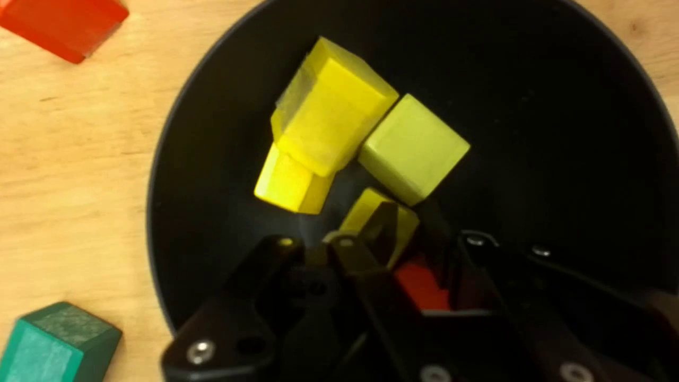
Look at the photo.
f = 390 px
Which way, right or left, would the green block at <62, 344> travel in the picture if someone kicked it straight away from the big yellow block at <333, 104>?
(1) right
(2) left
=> (2)
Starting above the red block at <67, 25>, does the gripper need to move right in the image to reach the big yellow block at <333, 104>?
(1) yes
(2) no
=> (1)
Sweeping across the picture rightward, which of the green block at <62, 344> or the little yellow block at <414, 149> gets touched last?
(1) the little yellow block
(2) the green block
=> (1)
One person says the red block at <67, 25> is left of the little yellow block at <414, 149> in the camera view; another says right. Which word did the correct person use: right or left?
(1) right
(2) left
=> (2)
